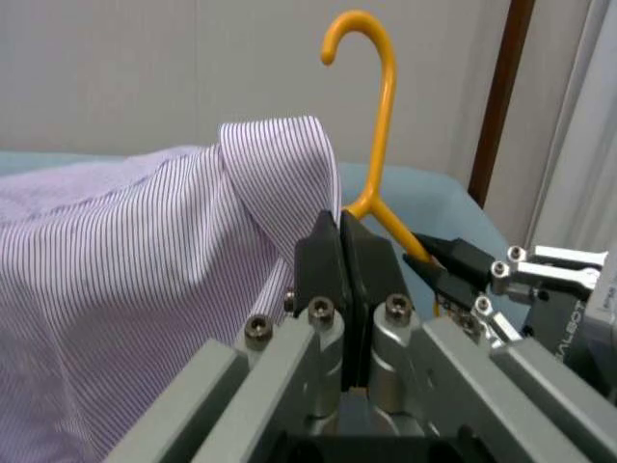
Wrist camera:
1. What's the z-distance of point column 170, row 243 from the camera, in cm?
I'd estimate 15 cm.
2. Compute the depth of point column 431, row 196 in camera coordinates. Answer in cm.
74 cm or so.
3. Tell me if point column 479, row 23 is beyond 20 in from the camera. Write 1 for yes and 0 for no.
1
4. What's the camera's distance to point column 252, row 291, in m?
About 0.17 m.
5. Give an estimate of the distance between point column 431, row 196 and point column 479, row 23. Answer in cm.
Approximately 35 cm.
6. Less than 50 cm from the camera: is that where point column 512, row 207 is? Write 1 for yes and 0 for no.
0
